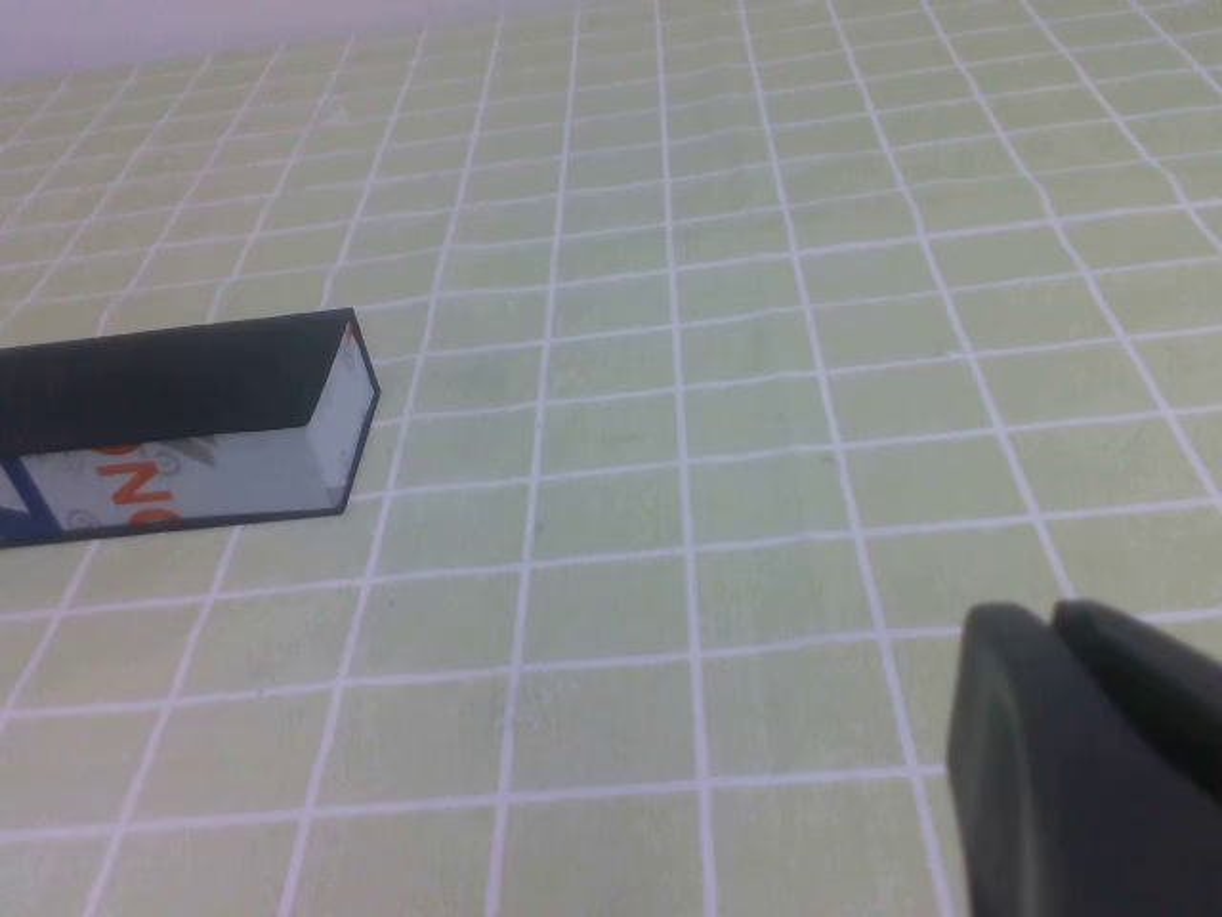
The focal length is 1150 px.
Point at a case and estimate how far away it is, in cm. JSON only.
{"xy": [182, 430], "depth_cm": 35.5}
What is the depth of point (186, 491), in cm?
36.9
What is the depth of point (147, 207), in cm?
56.3
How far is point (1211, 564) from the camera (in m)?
0.302
